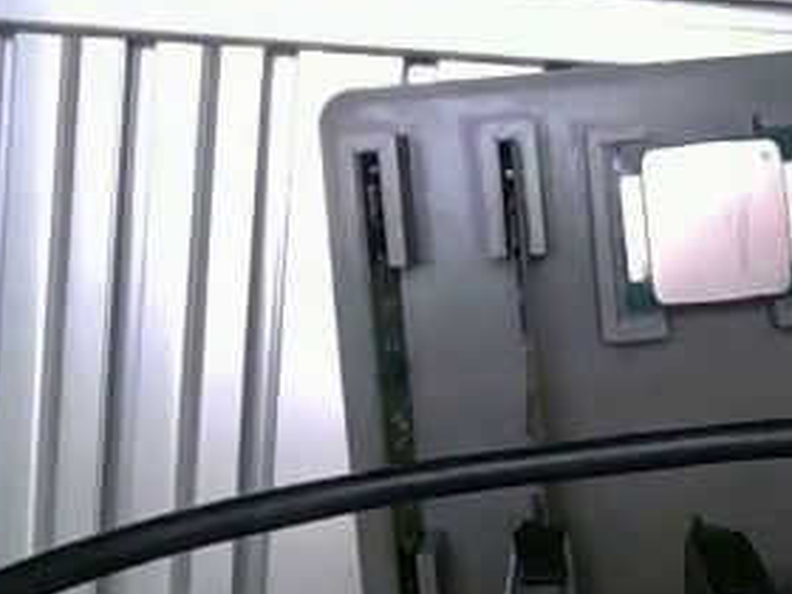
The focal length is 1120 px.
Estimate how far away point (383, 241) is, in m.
0.29
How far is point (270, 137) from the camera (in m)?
0.32
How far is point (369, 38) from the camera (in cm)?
31.6
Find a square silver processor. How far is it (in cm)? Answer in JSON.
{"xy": [708, 236], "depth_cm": 29.8}
